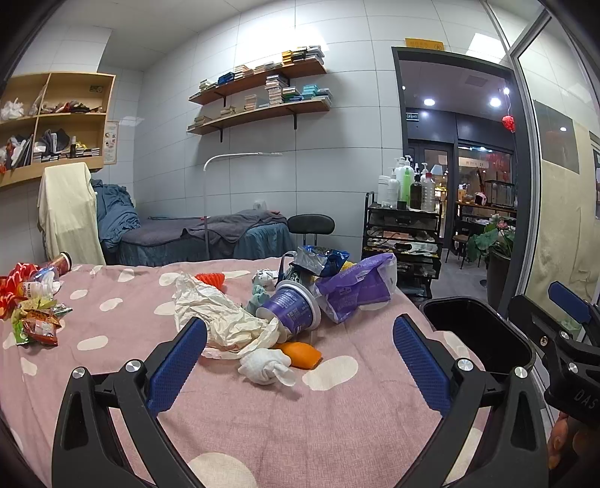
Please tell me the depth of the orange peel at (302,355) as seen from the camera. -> 11.1 in
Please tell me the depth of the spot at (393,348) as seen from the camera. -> 10.0 in
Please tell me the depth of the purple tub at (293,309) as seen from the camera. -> 12.4 in
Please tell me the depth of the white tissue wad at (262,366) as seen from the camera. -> 8.2 in
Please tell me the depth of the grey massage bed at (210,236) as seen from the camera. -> 41.7 in
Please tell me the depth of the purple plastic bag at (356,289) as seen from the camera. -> 14.2 in
